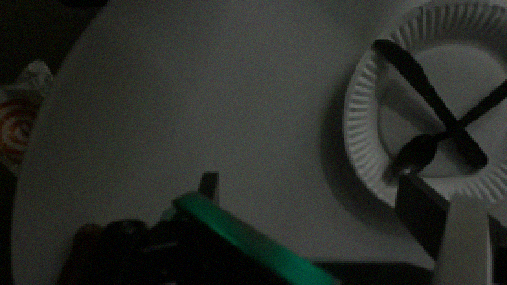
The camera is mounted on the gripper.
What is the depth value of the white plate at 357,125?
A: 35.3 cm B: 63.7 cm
A
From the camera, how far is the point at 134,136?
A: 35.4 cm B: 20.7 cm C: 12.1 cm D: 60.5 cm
A
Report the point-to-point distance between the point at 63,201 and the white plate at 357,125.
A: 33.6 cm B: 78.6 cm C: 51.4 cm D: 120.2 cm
A
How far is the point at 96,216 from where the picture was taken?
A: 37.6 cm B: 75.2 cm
A
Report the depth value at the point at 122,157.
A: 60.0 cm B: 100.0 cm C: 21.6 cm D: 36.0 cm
D
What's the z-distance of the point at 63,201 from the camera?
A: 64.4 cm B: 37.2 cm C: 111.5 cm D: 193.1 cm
B
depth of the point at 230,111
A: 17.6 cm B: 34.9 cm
B
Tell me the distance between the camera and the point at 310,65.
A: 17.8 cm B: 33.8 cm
B
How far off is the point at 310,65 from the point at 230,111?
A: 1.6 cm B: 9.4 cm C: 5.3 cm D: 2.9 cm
B
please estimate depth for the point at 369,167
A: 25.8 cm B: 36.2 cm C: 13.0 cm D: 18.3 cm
B
